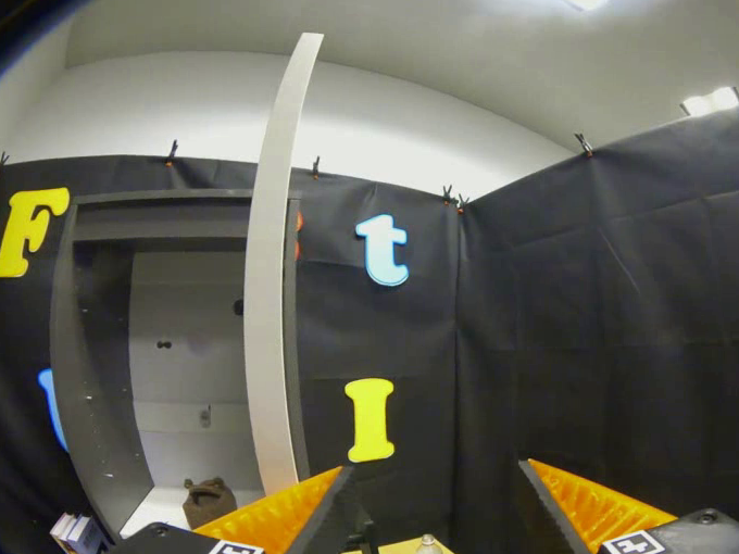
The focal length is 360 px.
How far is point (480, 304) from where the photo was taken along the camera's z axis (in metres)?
1.286

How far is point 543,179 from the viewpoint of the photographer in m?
1.021

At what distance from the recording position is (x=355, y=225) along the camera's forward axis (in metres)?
1.301

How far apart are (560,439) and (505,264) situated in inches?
27.77

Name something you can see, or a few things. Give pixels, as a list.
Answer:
- bottom shelf (157, 506)
- brown shoe (208, 500)

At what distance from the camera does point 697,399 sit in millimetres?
450

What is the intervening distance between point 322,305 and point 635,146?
107.9cm

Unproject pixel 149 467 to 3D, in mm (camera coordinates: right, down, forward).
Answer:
(-526, 452, 575)

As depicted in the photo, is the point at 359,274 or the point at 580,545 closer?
the point at 580,545

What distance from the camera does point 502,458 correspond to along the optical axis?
3.370 feet

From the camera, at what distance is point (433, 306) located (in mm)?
1321

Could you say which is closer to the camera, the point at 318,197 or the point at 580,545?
the point at 580,545

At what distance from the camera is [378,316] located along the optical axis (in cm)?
123.5

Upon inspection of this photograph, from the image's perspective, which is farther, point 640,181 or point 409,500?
point 409,500

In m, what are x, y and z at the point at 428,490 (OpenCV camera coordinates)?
(0.191, 0.915, 1.099)

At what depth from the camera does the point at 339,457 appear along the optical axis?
3.416ft

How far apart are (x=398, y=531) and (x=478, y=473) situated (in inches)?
16.52

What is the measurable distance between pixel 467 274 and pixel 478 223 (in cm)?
25.0
